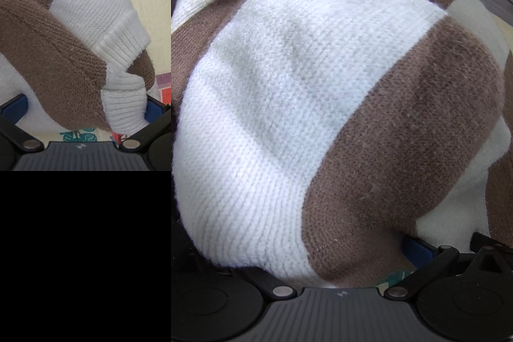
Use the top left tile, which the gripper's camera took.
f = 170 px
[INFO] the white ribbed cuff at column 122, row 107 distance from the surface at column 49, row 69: 6 cm
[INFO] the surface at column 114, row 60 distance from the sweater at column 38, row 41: 5 cm
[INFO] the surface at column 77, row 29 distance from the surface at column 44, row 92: 5 cm
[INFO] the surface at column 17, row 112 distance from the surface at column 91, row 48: 7 cm
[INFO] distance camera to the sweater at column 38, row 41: 11 cm
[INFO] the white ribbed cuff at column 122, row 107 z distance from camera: 12 cm
